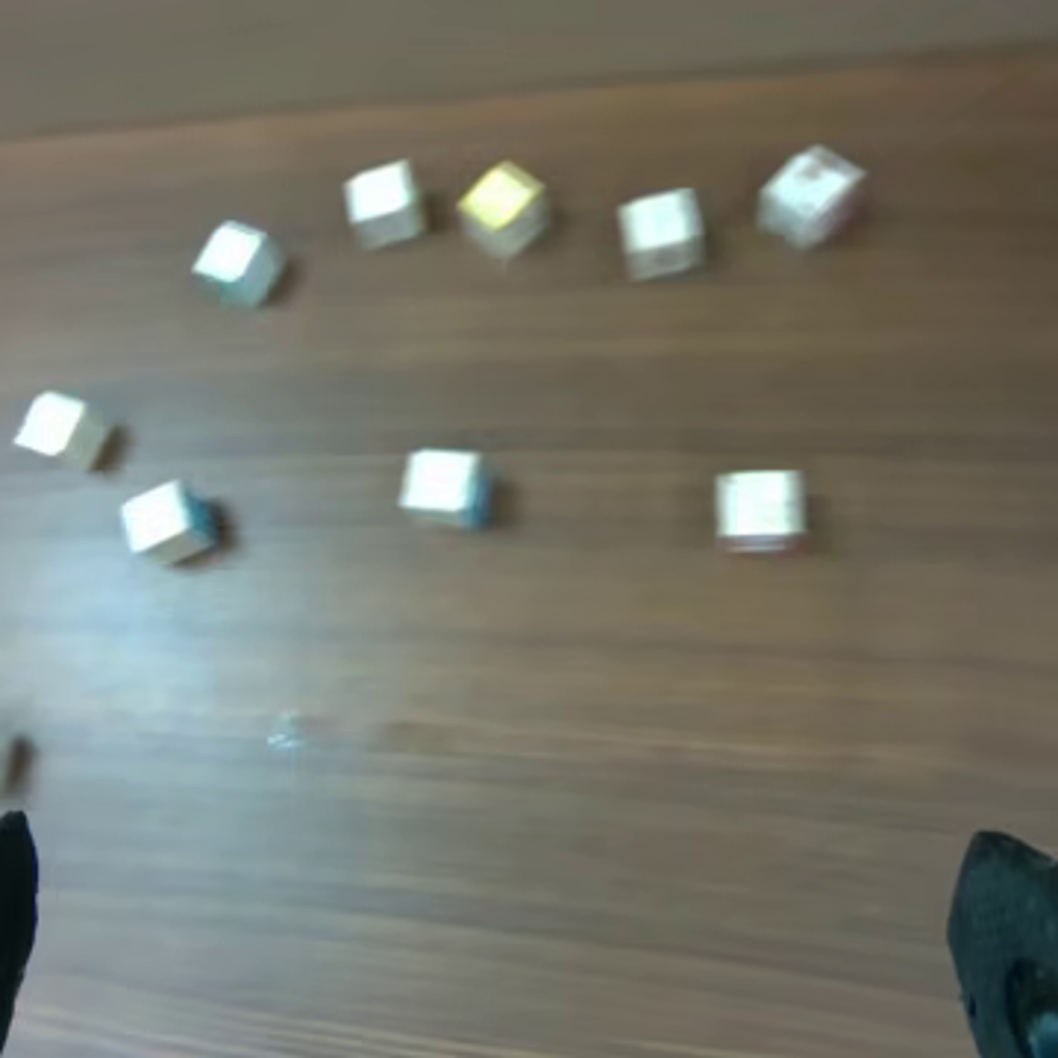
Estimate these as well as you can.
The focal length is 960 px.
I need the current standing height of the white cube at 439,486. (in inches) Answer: 1.2
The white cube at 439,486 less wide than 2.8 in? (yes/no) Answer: Yes
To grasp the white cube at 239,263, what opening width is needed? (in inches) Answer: 1.7
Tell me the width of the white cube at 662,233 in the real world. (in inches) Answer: 1.6
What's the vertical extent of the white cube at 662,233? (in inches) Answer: 1.2
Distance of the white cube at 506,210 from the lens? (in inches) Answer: 19.9
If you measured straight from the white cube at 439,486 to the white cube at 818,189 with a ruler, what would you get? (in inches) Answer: 9.5
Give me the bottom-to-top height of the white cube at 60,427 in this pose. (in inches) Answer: 1.2
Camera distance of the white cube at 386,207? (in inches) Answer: 20.5
